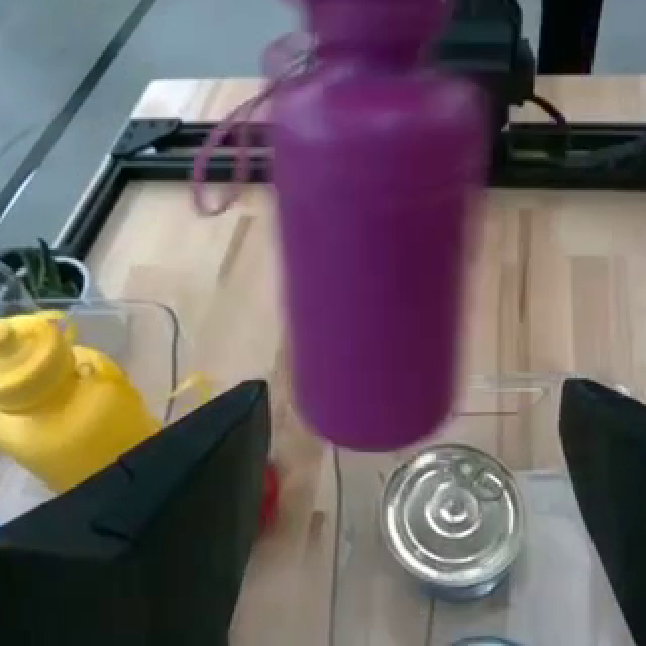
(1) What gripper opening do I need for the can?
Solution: approximately 3.3 inches
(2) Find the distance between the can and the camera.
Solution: approximately 15.1 inches
